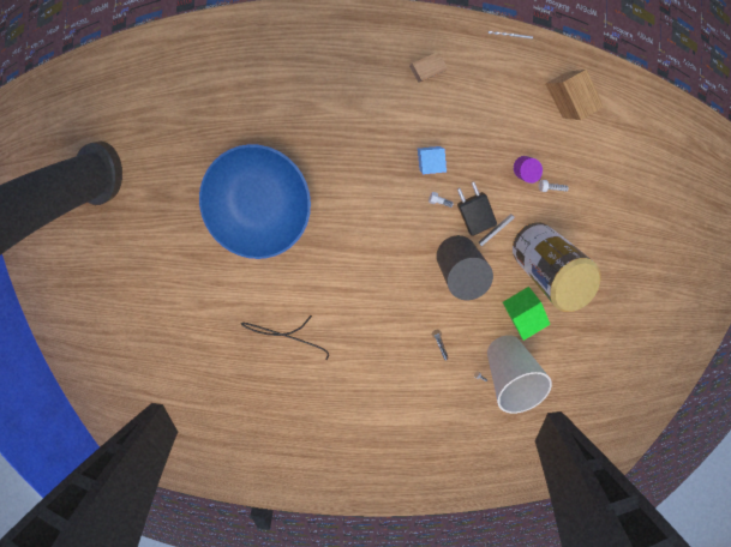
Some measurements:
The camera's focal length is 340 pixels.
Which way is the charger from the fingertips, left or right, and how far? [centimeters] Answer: I'd say 12.2cm right.
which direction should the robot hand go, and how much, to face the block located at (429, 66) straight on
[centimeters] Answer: The offset is 5.7cm right and 13.7cm up.
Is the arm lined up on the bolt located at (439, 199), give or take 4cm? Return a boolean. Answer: false
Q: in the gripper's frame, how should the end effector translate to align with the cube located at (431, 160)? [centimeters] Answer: That's 6.2cm right and 3.4cm up.
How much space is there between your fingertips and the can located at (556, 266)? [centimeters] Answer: I'd put it at 31.2cm.
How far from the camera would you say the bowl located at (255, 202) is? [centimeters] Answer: Around 38.6cm.
